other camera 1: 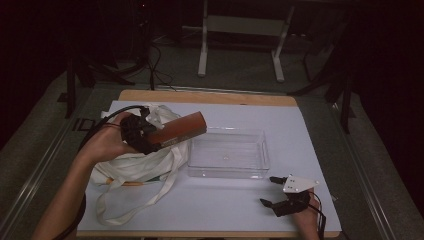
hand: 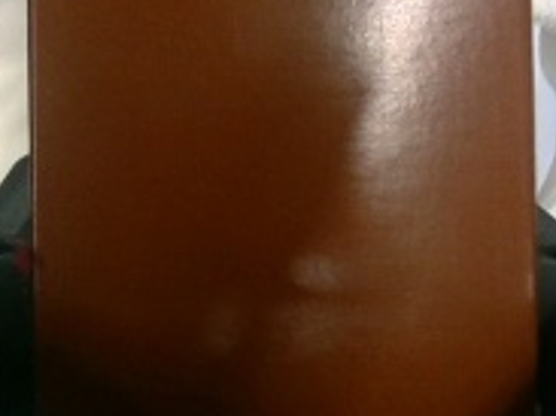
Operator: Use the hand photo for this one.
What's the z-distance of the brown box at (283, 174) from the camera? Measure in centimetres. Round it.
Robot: 7 cm
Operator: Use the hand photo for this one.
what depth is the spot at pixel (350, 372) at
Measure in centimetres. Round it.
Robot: 8 cm
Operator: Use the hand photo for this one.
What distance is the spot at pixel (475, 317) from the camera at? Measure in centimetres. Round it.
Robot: 8 cm
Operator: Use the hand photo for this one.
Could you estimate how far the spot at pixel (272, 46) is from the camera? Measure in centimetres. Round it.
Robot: 7 cm
